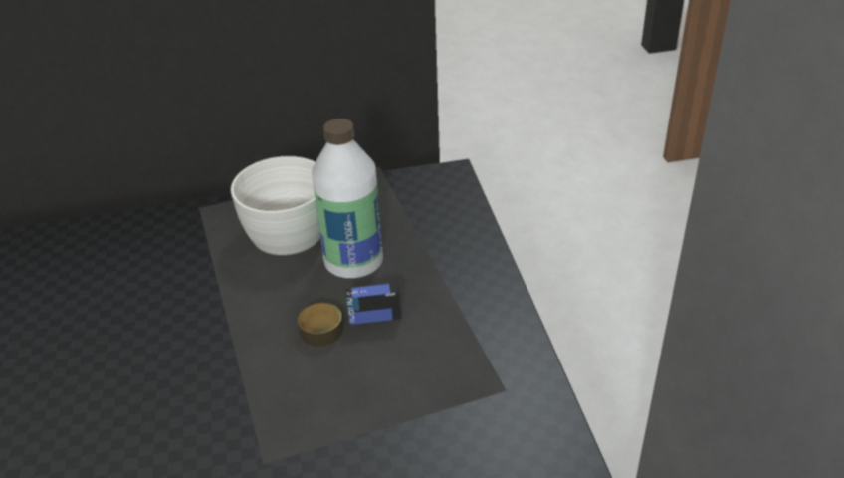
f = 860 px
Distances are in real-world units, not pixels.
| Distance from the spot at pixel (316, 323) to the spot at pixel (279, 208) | 207 millimetres |
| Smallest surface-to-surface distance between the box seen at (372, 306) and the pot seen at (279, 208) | 114 millimetres |
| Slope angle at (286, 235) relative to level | 81° |
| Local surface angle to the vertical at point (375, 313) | 0° |
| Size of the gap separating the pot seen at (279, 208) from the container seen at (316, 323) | 102 millimetres |
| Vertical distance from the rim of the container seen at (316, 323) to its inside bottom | 16 millimetres |
